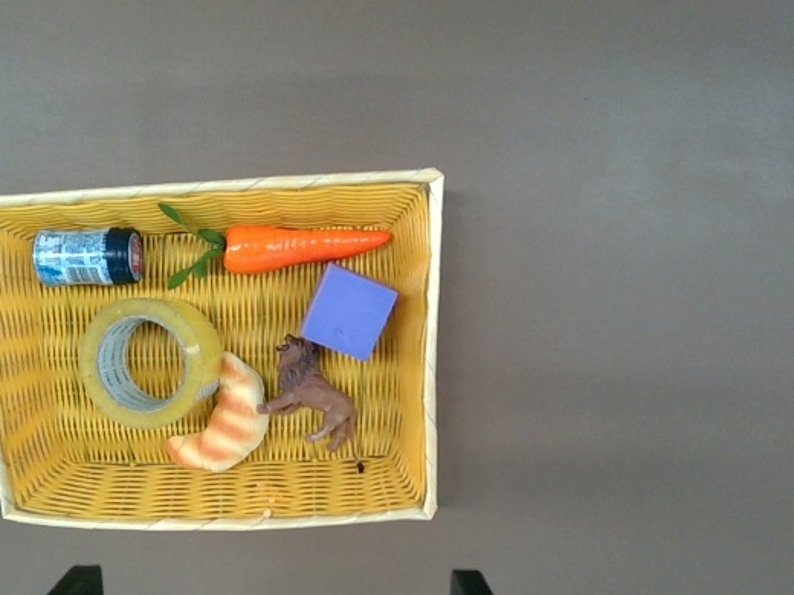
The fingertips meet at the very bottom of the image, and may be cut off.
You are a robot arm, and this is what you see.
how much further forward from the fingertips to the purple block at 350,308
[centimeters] 32.1 cm.
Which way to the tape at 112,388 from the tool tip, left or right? Left.
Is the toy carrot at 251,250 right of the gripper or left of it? Left.
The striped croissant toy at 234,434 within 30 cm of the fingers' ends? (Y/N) N.
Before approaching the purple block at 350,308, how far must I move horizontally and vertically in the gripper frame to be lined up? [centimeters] Right by 3.7 cm and up by 7.1 cm.
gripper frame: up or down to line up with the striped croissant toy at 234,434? Down.
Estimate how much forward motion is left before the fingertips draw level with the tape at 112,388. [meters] 0.348 m.
